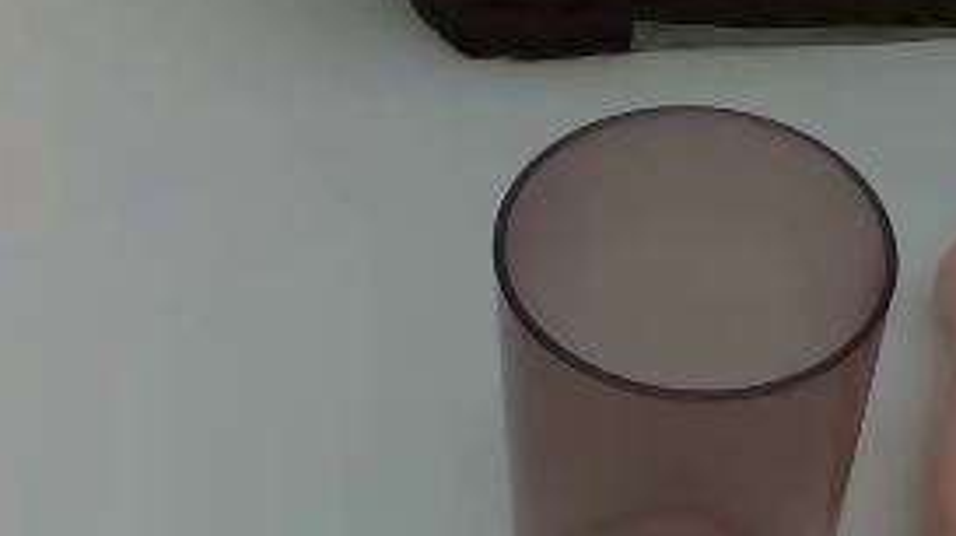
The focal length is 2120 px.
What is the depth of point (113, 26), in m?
0.526
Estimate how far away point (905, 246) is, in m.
0.499
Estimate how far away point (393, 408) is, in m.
0.461
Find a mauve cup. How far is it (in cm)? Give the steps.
Location: (695, 264)
Endpoints: (506, 390), (866, 390)
Apparent size = 866 - 506 = 360 px
Physical size ≈ 6.2 cm
Depth = focal length × physical size / apparent size = 2120 × 6.2 / 360 = 36.5 cm
